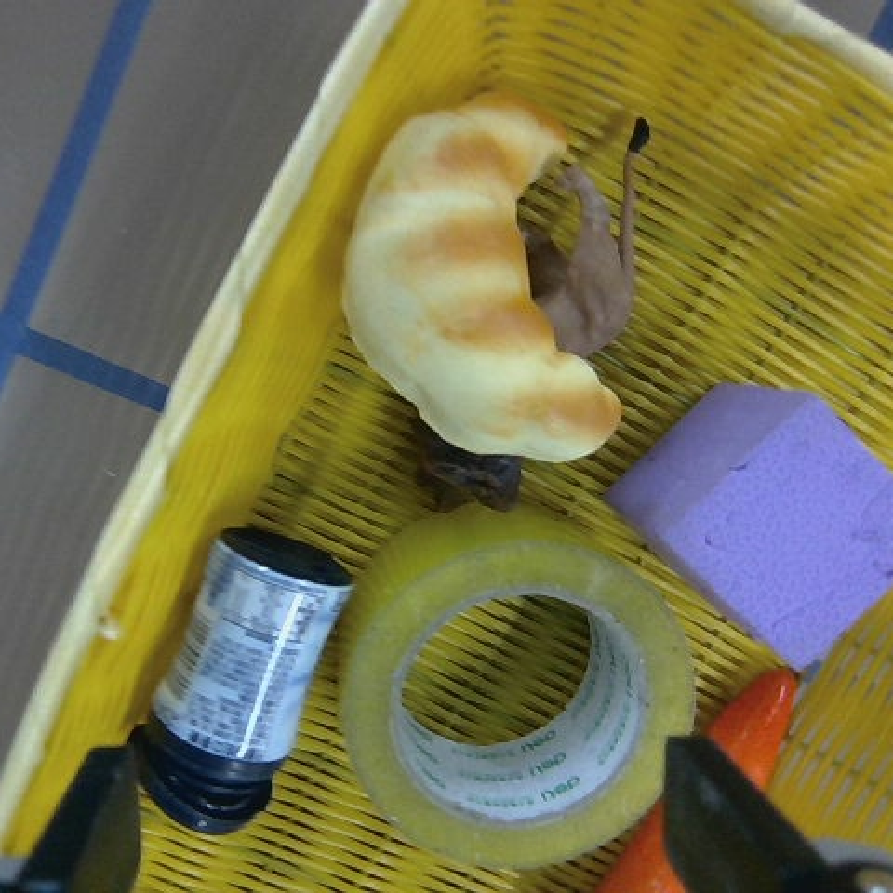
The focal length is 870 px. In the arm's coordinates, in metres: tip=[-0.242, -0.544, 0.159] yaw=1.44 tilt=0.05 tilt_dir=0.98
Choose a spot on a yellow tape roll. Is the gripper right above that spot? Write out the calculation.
Yellow tape roll: at (384, 640)
Going straight down, the gripper lands at: (352, 572)
Error right in the image ≈ 0.008 m
Error up in the image ≈ -0.016 m
Image right, in the arm's axes = (cos(yaw), sin(yaw)) = (cos(1.44), sin(1.44)) = (0.130, 0.991)
Image up, in the arm's axes = (-sin(yaw), cos(yaw)) = (-0.991, 0.130)
Move = error right × image right + error up × image up = 0.008 × (0.130, 0.991) + (-0.016) × (-0.991, 0.130) = (0.017, 0.006) m
Target = tip + move = (-0.242, -0.544) + (0.017, 0.006) = (-0.225, -0.538) m
Distance to move = √(0.017² + 0.006²) = 0.018 m
Lined up (within 0.02 m)? 0.018 < 0.02, so yes
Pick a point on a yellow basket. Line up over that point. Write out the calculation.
Yellow basket: at (233, 354)
Going straight down, the gripper lands at: (352, 572)
Error right in the image ≈ -0.034 m
Error up in the image ≈ 0.073 m
Image right, in the arm's axes = (cos(yaw), sin(yaw)) = (cos(1.44), sin(1.44)) = (0.130, 0.991)
Image up, in the arm's axes = (-sin(yaw), cos(yaw)) = (-0.991, 0.130)
Move = error right × image right + error up × image up = -0.034 × (0.130, 0.991) + 0.073 × (-0.991, 0.130) = (-0.077, -0.024) m
Target = tip + move = (-0.242, -0.544) + (-0.077, -0.024) = (-0.319, -0.568) m
Distance to move = √((-0.077)² + (-0.024)²) = 0.081 m
Already lined up (within 0.02 m)? 0.081 ≥ 0.02, so no
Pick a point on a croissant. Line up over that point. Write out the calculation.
Croissant: at (467, 279)
Going straight down, the gripper lands at: (352, 572)
Error right in the image ≈ 0.029 m
Error up in the image ≈ 0.092 m
Image right, in the arm's axes = (cos(yaw), sin(yaw)) = (cos(1.44), sin(1.44)) = (0.130, 0.991)
Image up, in the arm's axes = (-sin(yaw), cos(yaw)) = (-0.991, 0.130)
Move = error right × image right + error up × image up = 0.029 × (0.130, 0.991) + 0.092 × (-0.991, 0.130) = (-0.087, 0.041) m
Target = tip + move = (-0.242, -0.544) + (-0.087, 0.041) = (-0.329, -0.503) m
Distance to move = √((-0.087)² + 0.041²) = 0.096 m
Already lined up (within 0.02 m)? 0.096 ≥ 0.02, so no
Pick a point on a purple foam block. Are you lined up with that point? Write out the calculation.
Purple foam block: at (767, 514)
Going straight down, the gripper lands at: (352, 572)
Error right in the image ≈ 0.124 m
Error up in the image ≈ 0.021 m
Image right, in the arm's axes = (cos(yaw), sin(yaw)) = (cos(1.44), sin(1.44)) = (0.130, 0.991)
Image up, in the arm's axes = (-sin(yaw), cos(yaw)) = (-0.991, 0.130)
Move = error right × image right + error up × image up = 0.124 × (0.130, 0.991) + 0.021 × (-0.991, 0.130) = (-0.005, 0.126) m
Target = tip + move = (-0.242, -0.544) + (-0.005, 0.126) = (-0.247, -0.418) m
Distance to move = √((-0.005)² + 0.126²) = 0.126 m
Lined up (within 0.02 m)? 0.126 ≥ 0.02, so no
